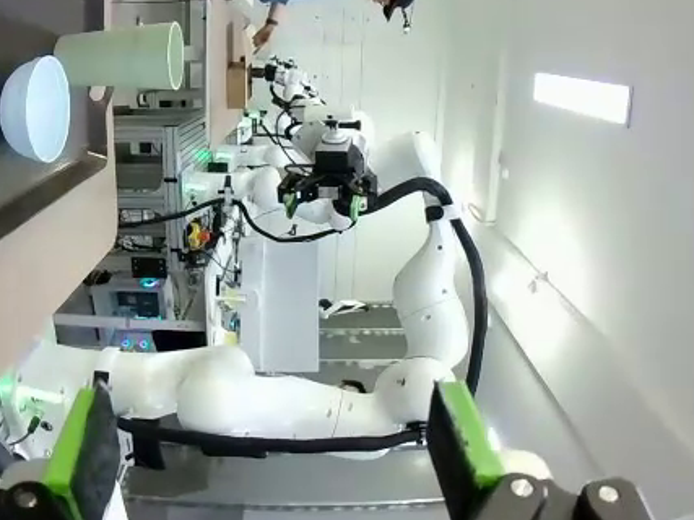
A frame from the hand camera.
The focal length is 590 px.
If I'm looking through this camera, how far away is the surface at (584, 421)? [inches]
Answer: About 105.9 in.
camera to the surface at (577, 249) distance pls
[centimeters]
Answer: Looks like 288.0 cm.
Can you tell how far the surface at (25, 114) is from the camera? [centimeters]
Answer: About 50.2 cm.
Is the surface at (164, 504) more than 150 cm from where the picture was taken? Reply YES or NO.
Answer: YES
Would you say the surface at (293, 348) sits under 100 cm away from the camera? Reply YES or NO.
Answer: NO
